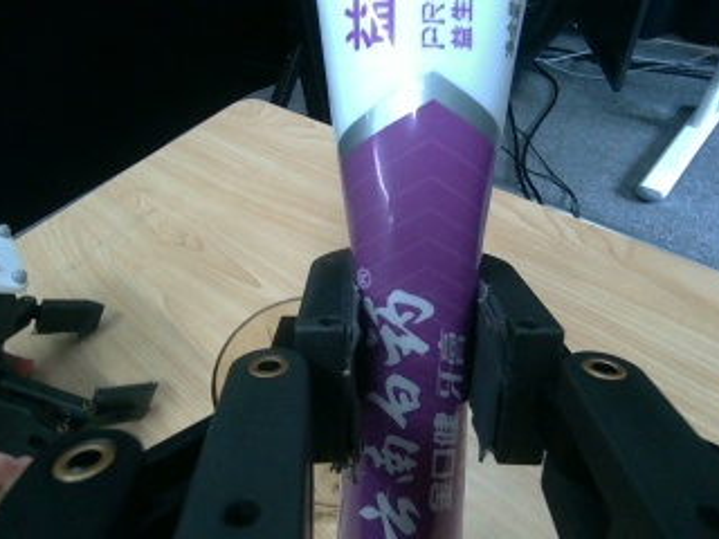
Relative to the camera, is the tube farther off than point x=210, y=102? No.
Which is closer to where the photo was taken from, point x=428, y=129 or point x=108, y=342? Point x=428, y=129.
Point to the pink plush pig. No pink plush pig in this image.
